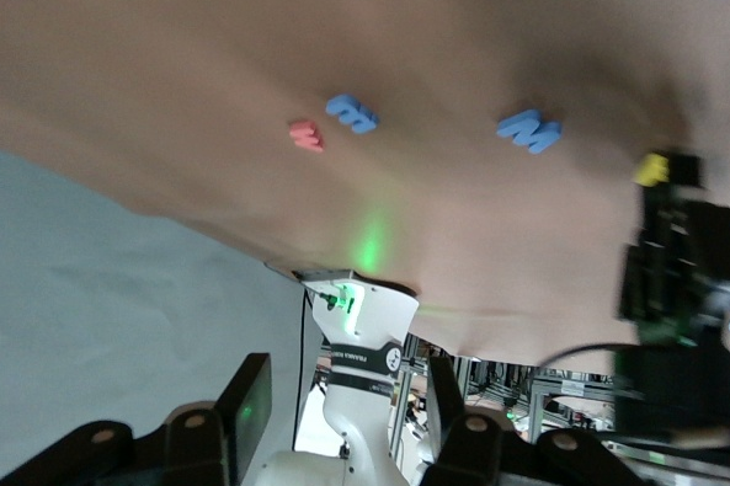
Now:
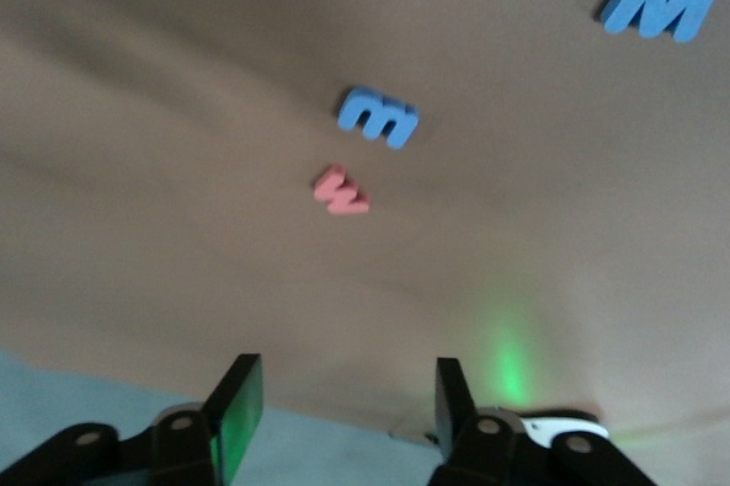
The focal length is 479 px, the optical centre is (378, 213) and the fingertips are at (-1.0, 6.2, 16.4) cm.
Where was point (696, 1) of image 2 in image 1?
[543, 141]
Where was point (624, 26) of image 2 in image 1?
[507, 136]
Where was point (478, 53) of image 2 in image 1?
[426, 111]
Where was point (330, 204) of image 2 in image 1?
[297, 140]
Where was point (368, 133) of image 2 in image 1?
[342, 120]
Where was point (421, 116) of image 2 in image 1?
[378, 125]
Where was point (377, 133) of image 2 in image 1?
[347, 122]
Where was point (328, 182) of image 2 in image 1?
[302, 130]
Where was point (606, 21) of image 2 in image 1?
[499, 130]
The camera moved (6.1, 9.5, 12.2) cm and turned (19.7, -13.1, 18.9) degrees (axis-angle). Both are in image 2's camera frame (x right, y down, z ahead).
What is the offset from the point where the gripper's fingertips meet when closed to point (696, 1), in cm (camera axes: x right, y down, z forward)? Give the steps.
In image 1: (543, 141)
Lens distortion: small
Corrected for the turn = (543, 141) rotated by (-19.7, 13.1, -18.9) degrees = (665, 232)
Disparity in y = 232 - 1 = 231 px
Pixels from centre = 232 - 213 = 19 px
Depth = (focal length × move down - pixels from centre × move ahead) / disparity = (479 × 9.5 - 19 × 12.2) / 231 = (4550.5 - 231.8) / 231 = 4318.7 / 231 = 18.7 cm
Right of the camera ≈ 12.6 cm
Down from the camera ≈ -8.4 cm
From the fingertips = (right, down, depth) - fingertips = (12.6, -8.4, 18.7) - (-1.0, 6.2, 16.4) = (13.6, -14.6, 2.3) cm
Is that point where the fingertips would close? no
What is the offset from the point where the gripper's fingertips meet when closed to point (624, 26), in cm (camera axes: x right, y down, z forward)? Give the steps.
In image 1: (507, 136)
Lens distortion: small
Corrected for the turn = (507, 136) rotated by (-19.7, 13.1, -18.9) degrees = (623, 240)
Disparity in y = 240 - 26 = 214 px
Pixels from centre = 240 - 213 = 27 px
Depth = (focal length × move down - pixels from centre × move ahead) / disparity = (479 × 9.5 - 27 × 12.2) / 214 = (4550.5 - 329.4) / 214 = 4221.1 / 214 = 19.7 cm
Right of the camera ≈ 10.3 cm
Down from the camera ≈ -7.8 cm
From the fingertips = (right, down, depth) - fingertips = (10.3, -7.8, 19.7) - (-1.0, 6.2, 16.4) = (11.3, -14.0, 3.3) cm
Is that point where the fingertips would close? no
